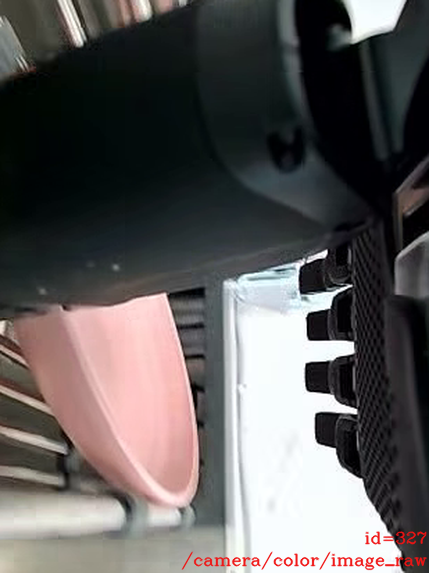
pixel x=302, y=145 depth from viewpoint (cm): 5.0
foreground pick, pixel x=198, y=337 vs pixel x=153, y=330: pixel x=153, y=330
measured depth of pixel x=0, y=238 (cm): 6.7
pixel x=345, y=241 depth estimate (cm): 6.7
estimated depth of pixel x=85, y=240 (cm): 6.2
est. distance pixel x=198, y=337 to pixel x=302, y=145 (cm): 29.8
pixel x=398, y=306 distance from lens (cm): 5.5
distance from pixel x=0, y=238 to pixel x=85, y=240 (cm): 1.5
